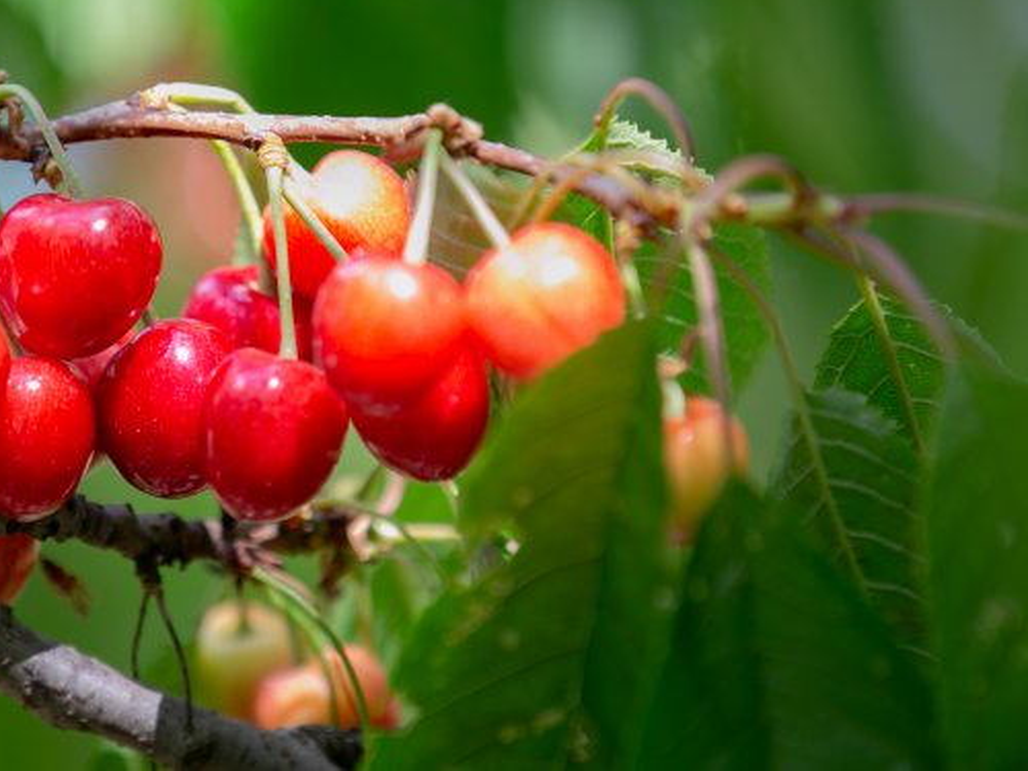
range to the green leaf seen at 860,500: 299 millimetres
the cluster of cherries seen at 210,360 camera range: 331 millimetres
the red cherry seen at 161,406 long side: 22 millimetres
